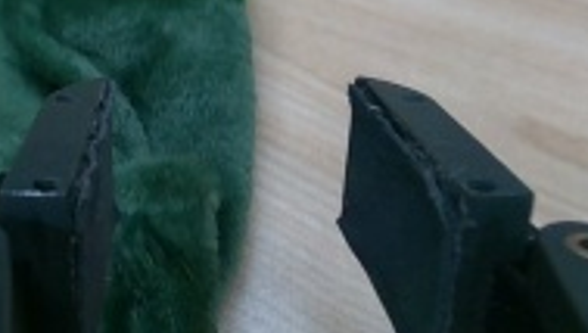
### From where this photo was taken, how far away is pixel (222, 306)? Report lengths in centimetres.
14.7 centimetres

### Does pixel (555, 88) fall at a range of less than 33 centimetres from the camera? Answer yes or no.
yes

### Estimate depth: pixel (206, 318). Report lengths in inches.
4.6 inches

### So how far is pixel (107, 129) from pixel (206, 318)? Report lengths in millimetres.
41 millimetres

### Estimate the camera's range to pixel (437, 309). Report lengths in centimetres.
8.2 centimetres

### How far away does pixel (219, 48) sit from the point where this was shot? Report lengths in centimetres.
15.4 centimetres

